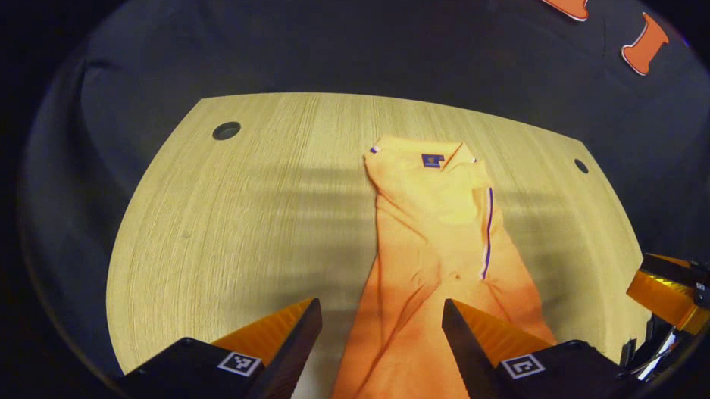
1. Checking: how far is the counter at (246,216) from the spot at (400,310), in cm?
Somewhere around 23.3 cm.
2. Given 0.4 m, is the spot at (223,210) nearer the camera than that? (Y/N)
Y
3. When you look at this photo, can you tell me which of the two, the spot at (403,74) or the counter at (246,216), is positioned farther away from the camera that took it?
The spot at (403,74), I'd say.
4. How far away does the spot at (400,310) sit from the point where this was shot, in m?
The depth is 0.231 m.
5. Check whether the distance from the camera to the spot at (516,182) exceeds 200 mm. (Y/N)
Y
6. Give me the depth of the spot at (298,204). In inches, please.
Its depth is about 12.6 in.
